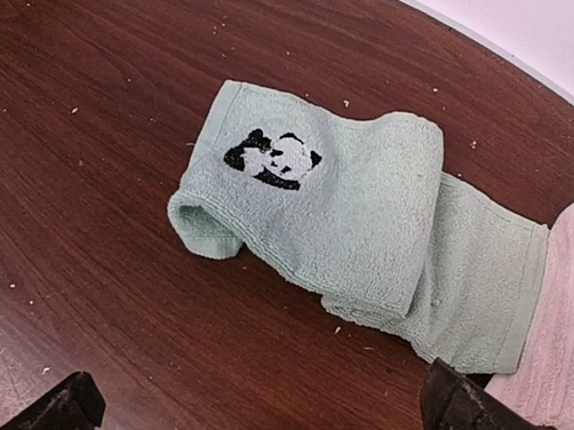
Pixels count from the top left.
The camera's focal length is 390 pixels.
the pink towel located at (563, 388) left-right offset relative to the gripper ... 16cm right.
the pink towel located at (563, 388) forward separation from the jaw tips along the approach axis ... 3cm.
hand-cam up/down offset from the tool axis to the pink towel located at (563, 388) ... 6cm down.
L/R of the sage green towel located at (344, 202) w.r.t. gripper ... Right.
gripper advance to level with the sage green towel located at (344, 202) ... 16cm.
